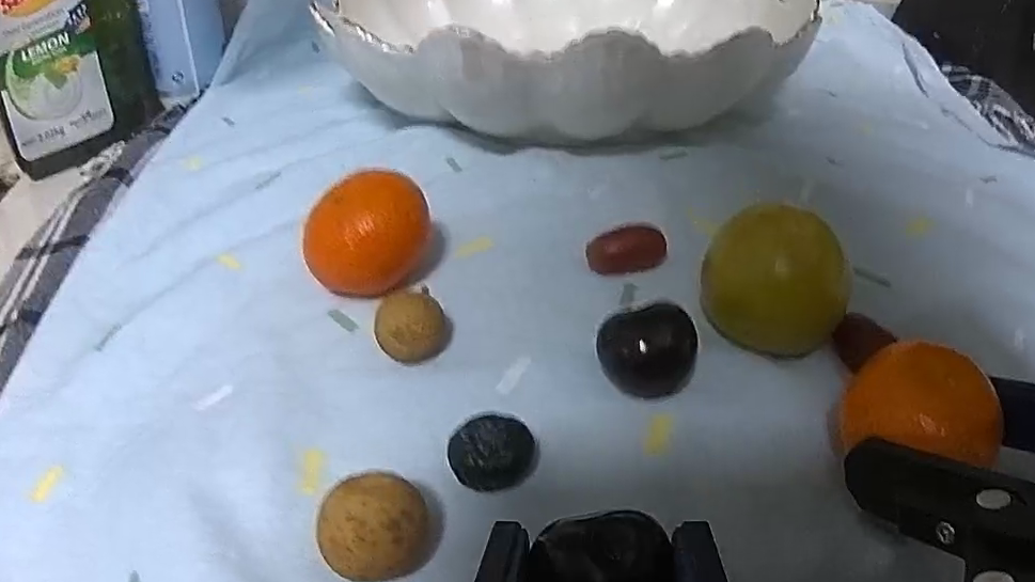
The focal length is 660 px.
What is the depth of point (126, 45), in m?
0.30
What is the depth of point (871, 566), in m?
0.15
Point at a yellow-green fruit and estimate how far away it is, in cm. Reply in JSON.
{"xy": [775, 279], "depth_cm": 18.3}
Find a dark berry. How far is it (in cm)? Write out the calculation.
Pixel: (490, 452)
Endpoints: (453, 472), (532, 432)
Size in the image = √((532 − 453)² + (472 − 432)²) = 89 px
Physical size ≈ 2.3 cm
Depth = focal length × physical size / size in the image = 660 × 2.3 / 89 = 17.1 cm
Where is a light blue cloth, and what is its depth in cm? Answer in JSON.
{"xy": [181, 396], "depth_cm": 17.7}
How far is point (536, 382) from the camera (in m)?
0.19
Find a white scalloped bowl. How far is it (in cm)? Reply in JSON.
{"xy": [576, 44], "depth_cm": 22.6}
